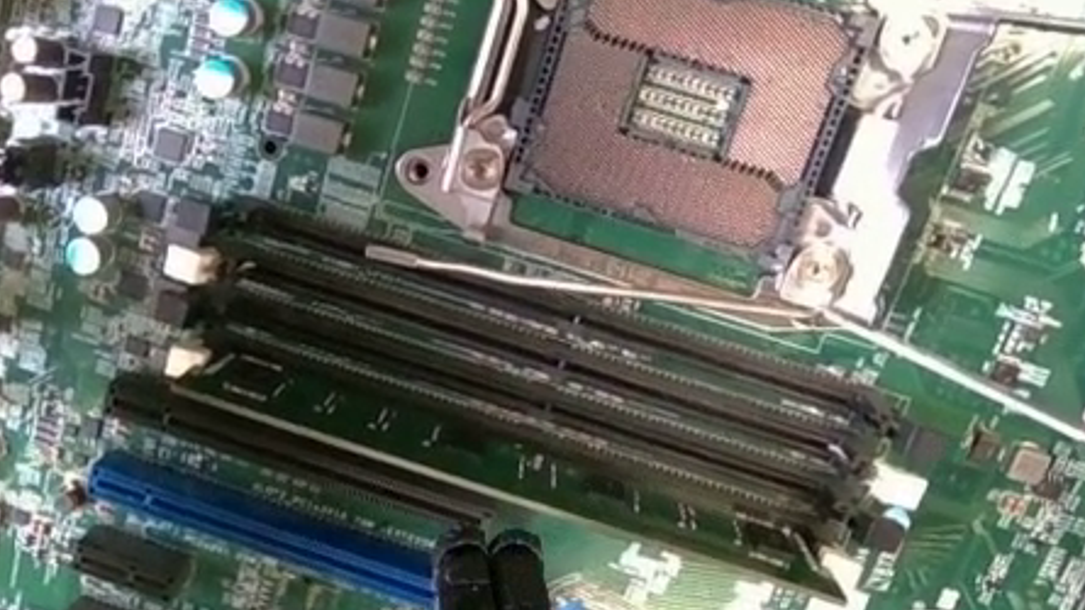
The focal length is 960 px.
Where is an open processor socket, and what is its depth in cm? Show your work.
Pixel: (674, 106)
Edges: (483, 40), (942, 134)
Size in pixels = sqrt((942 - 483)**2 + (134 - 40)**2) = 469 px
Actual size ~ 8.6 cm
Distance = focal length * actual size / size in pixels = 960 * 8.6 / 469 = 17.6 cm
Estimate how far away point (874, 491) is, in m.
0.19
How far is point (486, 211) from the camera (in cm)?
19.8
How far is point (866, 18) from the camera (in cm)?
17.8
